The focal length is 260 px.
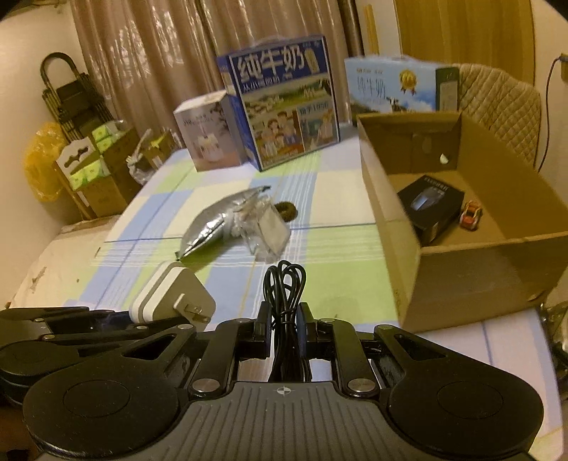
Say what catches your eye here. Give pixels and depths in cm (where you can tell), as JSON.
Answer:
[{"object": "cardboard box", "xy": [479, 262], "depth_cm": 17.5}, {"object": "black cable", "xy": [286, 284]}]

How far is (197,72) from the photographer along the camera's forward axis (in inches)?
54.26

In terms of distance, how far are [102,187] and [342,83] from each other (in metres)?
1.404

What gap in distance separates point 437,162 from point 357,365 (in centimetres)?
51.8

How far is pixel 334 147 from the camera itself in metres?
0.619

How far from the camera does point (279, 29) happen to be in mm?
1154

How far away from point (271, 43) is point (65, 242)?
157.7 cm

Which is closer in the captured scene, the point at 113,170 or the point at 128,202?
the point at 113,170

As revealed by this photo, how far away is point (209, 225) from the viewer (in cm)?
40.9

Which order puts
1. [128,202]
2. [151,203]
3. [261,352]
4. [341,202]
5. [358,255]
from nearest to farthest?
[261,352]
[358,255]
[341,202]
[151,203]
[128,202]

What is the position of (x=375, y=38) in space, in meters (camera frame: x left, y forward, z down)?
(-0.367, 0.772, -0.826)

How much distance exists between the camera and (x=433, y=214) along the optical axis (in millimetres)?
321

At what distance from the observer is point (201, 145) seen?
0.618m

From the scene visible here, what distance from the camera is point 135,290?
1.333ft

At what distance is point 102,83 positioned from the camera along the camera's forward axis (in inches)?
55.29

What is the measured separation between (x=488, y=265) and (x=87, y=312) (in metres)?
0.324

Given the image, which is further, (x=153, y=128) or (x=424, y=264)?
(x=153, y=128)

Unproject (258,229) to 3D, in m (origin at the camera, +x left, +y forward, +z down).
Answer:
(0.034, 0.373, -0.023)
